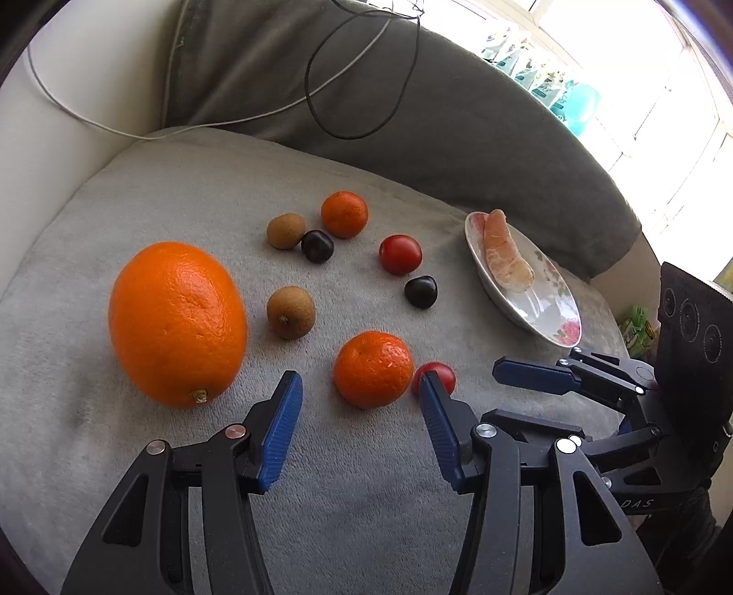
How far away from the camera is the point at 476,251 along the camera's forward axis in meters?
0.26

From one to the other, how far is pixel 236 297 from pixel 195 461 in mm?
70

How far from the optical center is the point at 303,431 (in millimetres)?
121

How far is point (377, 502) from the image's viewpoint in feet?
0.37

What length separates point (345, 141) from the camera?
0.29m

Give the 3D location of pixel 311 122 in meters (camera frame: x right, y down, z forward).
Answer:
(-0.057, -0.209, 0.272)

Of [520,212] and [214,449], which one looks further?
[520,212]

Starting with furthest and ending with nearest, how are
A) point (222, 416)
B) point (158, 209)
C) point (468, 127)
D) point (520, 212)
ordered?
point (520, 212)
point (468, 127)
point (158, 209)
point (222, 416)

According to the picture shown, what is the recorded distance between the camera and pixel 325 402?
0.446 ft

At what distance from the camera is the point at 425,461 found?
0.13 meters

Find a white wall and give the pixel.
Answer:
(54, 137)

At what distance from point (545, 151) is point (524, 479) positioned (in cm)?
39.5

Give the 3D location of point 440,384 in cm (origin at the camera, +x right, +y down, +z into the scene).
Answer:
(3.1, 3.2, 10.6)

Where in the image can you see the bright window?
[637, 76]

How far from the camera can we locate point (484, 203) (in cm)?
36.0

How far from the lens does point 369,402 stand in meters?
0.13

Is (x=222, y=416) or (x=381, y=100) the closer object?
(x=222, y=416)

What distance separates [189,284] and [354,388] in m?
0.09
